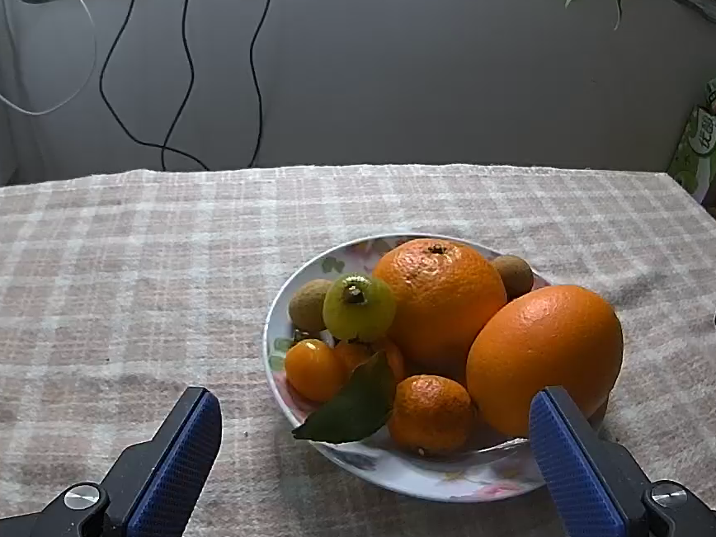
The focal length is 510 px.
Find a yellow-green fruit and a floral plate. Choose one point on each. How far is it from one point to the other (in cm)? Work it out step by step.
Yellow-green fruit: pixel (360, 304), depth ~ 22.3 cm
Floral plate: pixel (497, 468), depth ~ 20.9 cm
Gap in the image plane ~ 9.6 cm
Depth gap = 22.3 - 20.9 = 1.4 cm
Distance = sqrt(gap in the image plane**2 + depth gap**2) = sqrt(9.6**2 + 1.4**2) = 9.7 cm
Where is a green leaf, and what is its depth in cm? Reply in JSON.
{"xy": [355, 412], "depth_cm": 20.4}
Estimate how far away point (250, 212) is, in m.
0.377
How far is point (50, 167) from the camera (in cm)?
63.1
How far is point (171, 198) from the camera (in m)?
0.379
